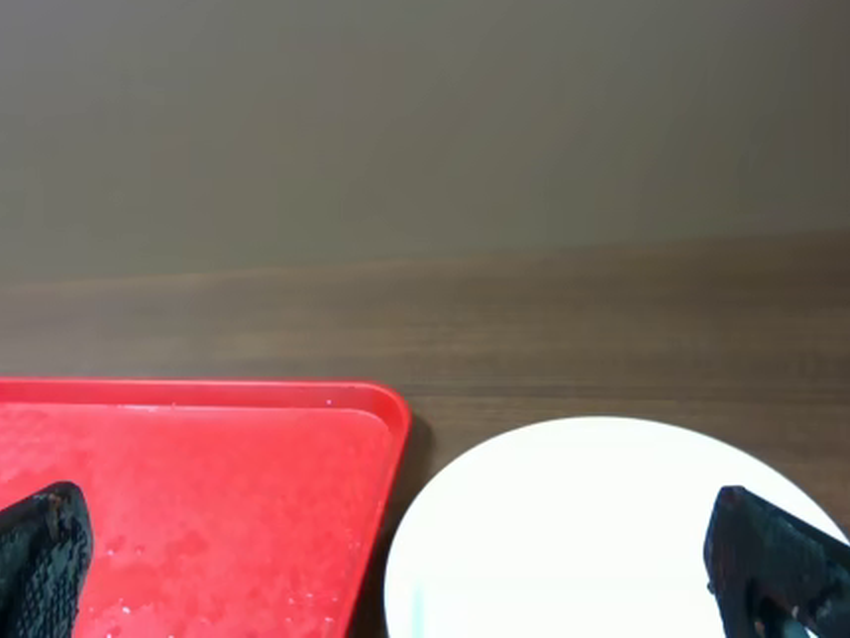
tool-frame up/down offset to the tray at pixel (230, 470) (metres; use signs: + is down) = 0.193
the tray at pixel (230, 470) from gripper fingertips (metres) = 0.317
